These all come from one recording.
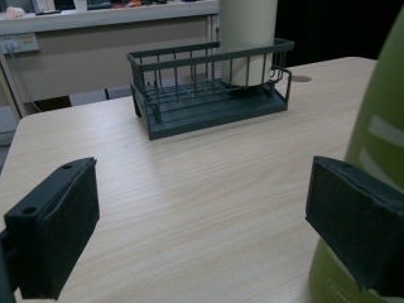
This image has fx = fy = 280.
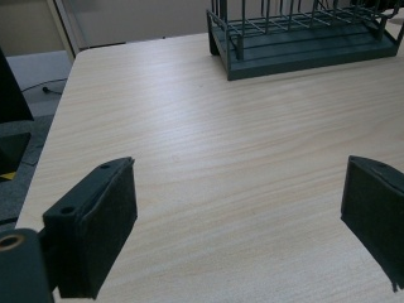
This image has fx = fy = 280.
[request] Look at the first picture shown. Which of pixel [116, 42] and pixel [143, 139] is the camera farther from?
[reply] Pixel [116, 42].
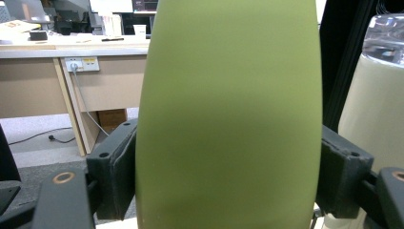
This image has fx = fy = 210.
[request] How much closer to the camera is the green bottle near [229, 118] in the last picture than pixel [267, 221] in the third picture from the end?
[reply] 189 millimetres.
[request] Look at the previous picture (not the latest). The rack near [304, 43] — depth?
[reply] 338 millimetres.
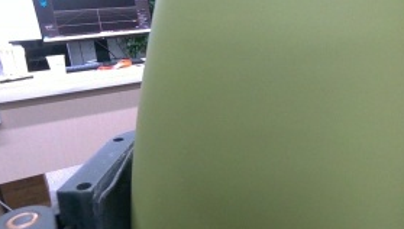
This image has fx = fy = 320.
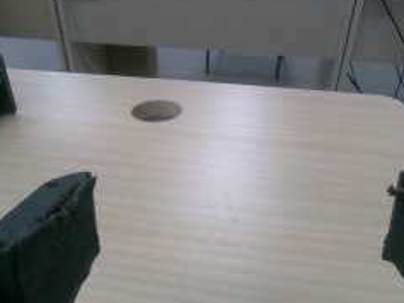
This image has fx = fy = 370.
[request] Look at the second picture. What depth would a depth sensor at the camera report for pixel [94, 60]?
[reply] 417 millimetres.
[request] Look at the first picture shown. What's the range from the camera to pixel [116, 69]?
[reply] 1583 millimetres.
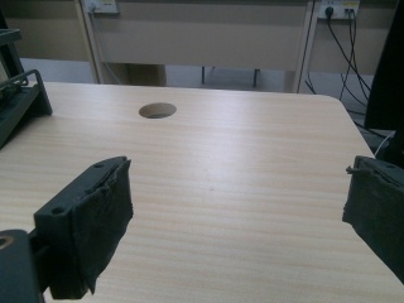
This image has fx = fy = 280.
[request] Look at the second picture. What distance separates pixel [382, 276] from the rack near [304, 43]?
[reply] 289 millimetres.
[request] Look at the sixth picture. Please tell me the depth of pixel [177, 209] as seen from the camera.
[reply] 219 millimetres.
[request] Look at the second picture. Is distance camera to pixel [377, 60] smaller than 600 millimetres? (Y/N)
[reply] Y.
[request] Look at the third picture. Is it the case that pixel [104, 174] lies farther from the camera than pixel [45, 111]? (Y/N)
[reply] N.
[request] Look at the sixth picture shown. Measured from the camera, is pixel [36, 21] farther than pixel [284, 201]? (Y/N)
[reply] Y.
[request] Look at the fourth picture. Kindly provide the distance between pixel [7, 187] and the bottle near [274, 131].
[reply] 1921 millimetres.
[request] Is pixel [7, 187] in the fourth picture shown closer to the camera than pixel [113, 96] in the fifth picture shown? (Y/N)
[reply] N.
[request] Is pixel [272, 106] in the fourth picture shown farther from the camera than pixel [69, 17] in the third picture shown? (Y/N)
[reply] N.
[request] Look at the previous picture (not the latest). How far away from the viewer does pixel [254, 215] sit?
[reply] 240 millimetres.
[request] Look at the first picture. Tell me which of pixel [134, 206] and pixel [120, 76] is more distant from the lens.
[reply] Pixel [120, 76].
